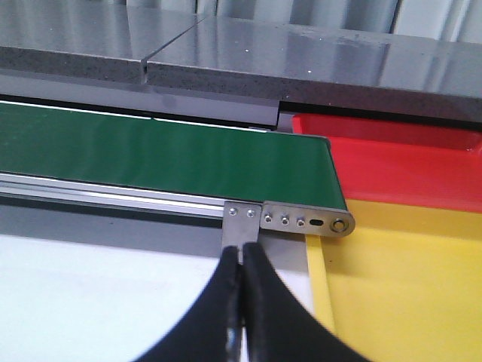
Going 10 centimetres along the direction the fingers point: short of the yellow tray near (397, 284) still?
yes
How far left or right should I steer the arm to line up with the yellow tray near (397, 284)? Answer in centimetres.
right 14.0 centimetres
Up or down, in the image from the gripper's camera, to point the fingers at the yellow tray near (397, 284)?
down
